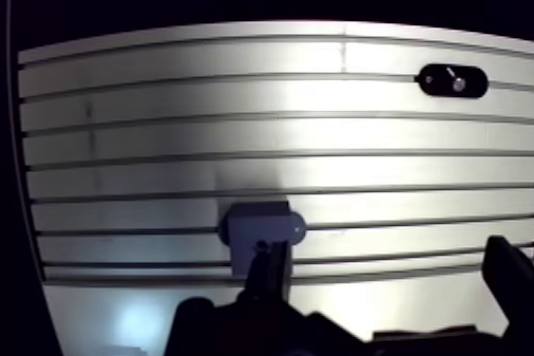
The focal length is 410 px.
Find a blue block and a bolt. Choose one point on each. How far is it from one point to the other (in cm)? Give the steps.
Blue block: at (259, 233), depth ≈ 47.4 cm
Bolt: at (459, 81), depth ≈ 47.3 cm
Difference across the image ≈ 31.1 cm
Depth difference = 47.4 - 47.3 = 0.1 cm
Straight-line distance = sqrt(difference across the image^2 + depth difference^2) = sqrt(31.1^2 + 0.1^2) = 31.1 cm
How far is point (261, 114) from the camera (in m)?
0.511
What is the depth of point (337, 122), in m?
0.519
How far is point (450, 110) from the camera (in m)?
0.531
